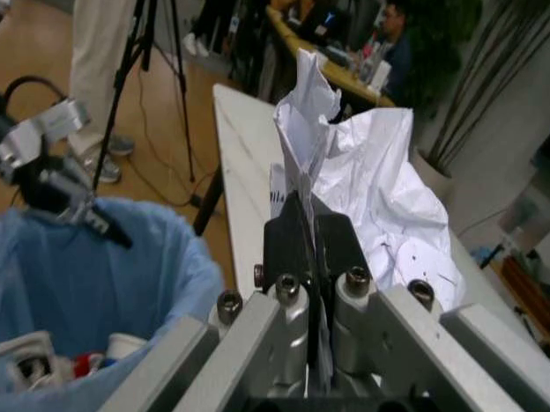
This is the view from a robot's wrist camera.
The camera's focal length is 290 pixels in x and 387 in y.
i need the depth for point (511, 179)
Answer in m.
2.18 m
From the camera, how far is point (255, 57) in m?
2.51 m
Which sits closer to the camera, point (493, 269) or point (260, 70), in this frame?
point (493, 269)
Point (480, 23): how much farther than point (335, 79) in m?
0.60 m
